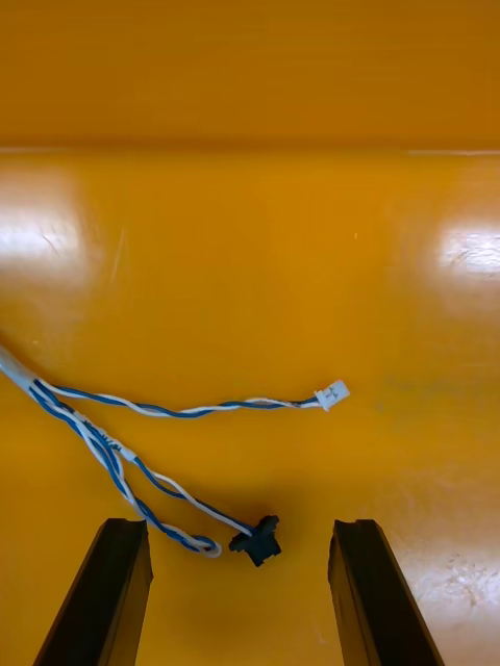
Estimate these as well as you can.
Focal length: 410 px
Distance of the spot at pixel (220, 232) from the lens?
Answer: About 107 mm.
Guess how far the spot at pixel (156, 415) is from the lens.
Answer: About 113 mm.
Which has the lower depth value, the spot at pixel (209, 230) or the spot at pixel (351, 596)?
Answer: The spot at pixel (351, 596).
Next: the spot at pixel (281, 210) or the spot at pixel (84, 614), which is closer to the camera?
Answer: The spot at pixel (84, 614).
depth of the spot at pixel (211, 302)
Answer: About 109 mm.
Estimate how far the spot at pixel (211, 302) lies from the spot at pixel (209, 230) in the physical scene.
Answer: About 19 mm.
